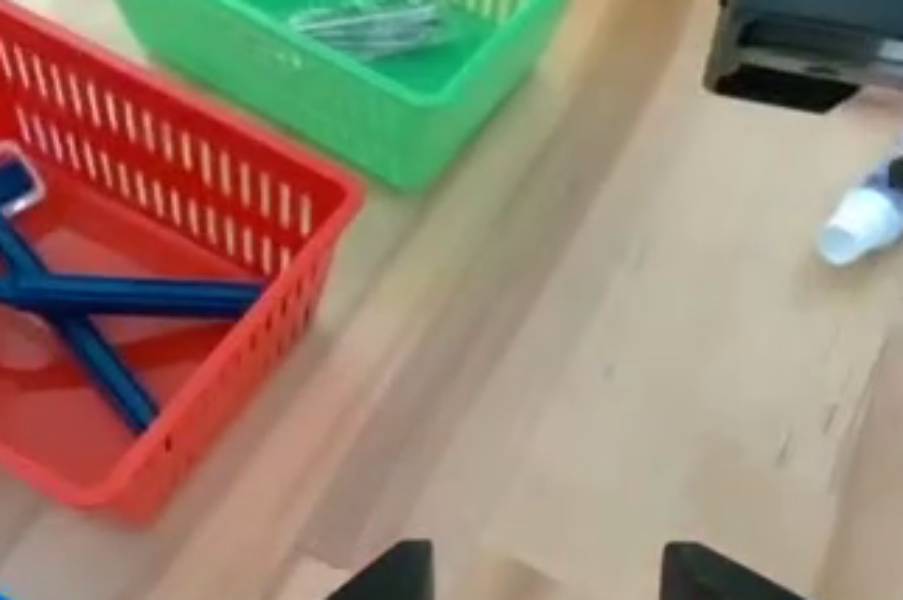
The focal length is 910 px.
Question: Which side border of the image, left or right, has less space between it and the red basket located at x=186, y=197?
A: right
B: left
Answer: B

Question: To tow the red basket located at x=186, y=197 toward the nearer side edge of the picture, do you pull it left?
A: yes
B: no
Answer: A

Question: To spot the white cap located at x=870, y=217 near the beginning of an edge-to-edge sweep of the photo, should the sweep begin at the right or left edge?
A: left
B: right
Answer: B

Question: To set a cup down as far from the white cap located at x=870, y=217 as possible, which side of the image should it go on, right or left?
A: right
B: left
Answer: B

